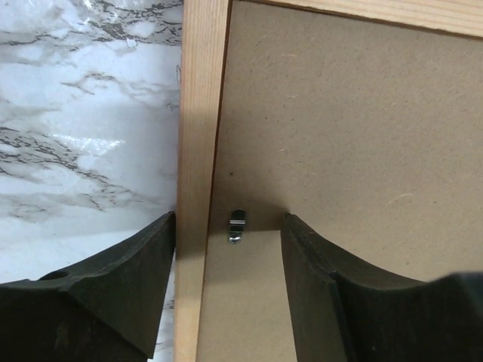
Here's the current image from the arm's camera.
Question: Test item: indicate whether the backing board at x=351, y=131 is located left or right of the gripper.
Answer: Right.

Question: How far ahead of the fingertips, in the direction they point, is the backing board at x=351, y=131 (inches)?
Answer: 1.0 in.

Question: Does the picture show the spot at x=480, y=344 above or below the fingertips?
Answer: Below.

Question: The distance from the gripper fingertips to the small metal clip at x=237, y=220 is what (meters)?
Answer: 0.004 m.

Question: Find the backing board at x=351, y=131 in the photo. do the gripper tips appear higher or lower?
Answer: Lower.

